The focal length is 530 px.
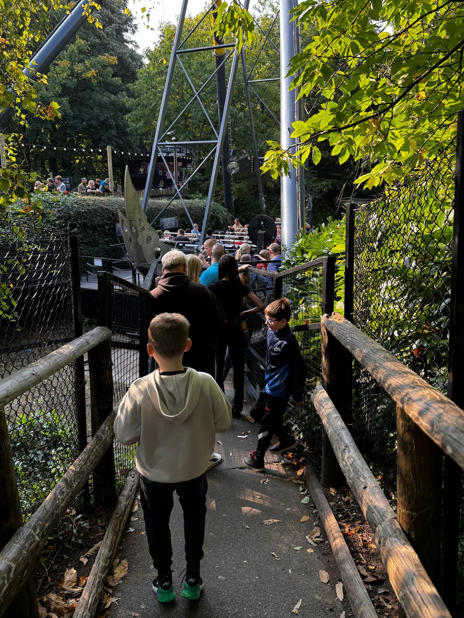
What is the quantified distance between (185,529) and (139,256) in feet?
36.7

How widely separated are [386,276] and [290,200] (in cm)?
549

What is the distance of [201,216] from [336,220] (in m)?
18.8

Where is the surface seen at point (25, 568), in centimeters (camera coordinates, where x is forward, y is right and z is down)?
(195, -75, 93)

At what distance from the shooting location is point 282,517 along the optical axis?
379 cm

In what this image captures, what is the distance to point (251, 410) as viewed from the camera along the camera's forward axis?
16.7 ft

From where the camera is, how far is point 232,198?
26.7 m

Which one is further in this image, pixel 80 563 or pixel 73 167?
pixel 73 167

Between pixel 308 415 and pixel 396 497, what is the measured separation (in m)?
2.47

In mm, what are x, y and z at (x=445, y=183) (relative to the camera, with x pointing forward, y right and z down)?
(2286, 918, -540)

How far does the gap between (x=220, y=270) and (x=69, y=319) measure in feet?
6.75

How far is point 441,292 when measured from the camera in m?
2.53

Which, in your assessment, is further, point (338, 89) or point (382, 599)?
point (338, 89)

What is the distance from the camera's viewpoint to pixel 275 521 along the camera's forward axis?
372 centimetres

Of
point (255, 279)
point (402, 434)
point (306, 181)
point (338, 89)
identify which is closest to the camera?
point (402, 434)

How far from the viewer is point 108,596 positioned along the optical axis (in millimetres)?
2911

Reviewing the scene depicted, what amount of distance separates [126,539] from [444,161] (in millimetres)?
3008

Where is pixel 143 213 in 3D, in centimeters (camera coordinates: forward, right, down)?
(1365, -226, -245)

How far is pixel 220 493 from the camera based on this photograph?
13.6 feet

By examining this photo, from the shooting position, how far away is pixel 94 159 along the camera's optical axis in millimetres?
32591

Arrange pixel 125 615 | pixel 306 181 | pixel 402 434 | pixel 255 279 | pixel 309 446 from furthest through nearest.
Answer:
1. pixel 306 181
2. pixel 255 279
3. pixel 309 446
4. pixel 125 615
5. pixel 402 434

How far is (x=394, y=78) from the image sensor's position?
342 centimetres
